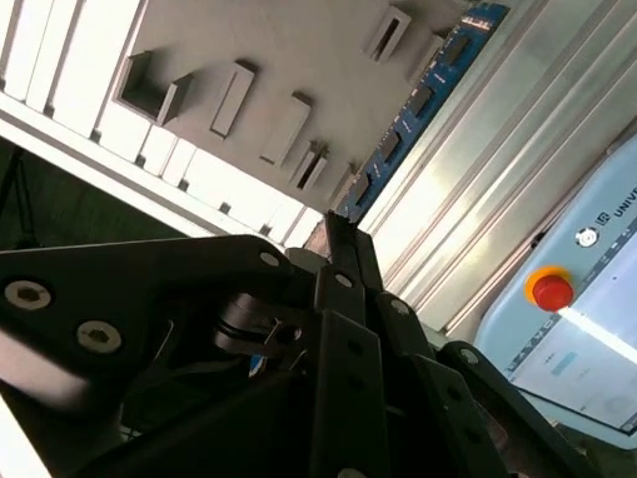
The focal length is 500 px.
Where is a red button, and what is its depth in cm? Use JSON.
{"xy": [553, 293], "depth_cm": 39.2}
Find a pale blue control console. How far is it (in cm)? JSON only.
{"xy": [612, 363], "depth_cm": 45.2}
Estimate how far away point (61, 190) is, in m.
1.27
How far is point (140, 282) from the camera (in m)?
0.09
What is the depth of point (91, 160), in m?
0.41
